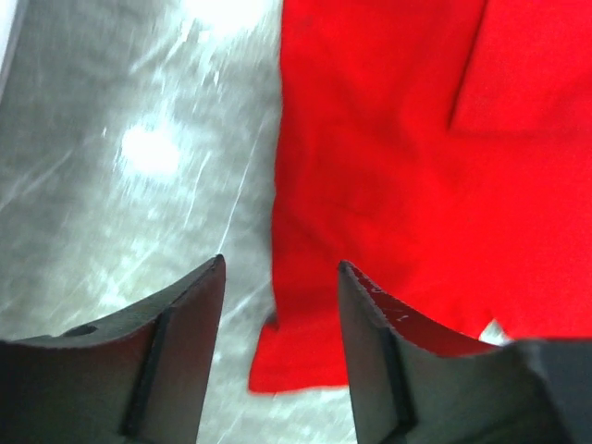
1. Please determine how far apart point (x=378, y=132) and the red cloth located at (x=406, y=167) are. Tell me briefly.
Roughly 2.7 centimetres.
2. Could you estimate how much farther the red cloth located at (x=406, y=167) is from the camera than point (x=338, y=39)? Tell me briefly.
About 3.4 centimetres further away.
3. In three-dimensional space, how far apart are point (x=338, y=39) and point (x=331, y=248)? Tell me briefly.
They're about 11.6 centimetres apart.
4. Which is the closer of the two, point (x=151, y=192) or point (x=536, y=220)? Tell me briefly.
Point (x=151, y=192), by the look of it.
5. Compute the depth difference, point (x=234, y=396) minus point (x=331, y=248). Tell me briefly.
4.2 centimetres more distance.
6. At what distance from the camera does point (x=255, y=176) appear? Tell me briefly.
I'd estimate 19.9 centimetres.
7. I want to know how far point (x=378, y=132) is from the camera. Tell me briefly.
That's 19.9 centimetres.
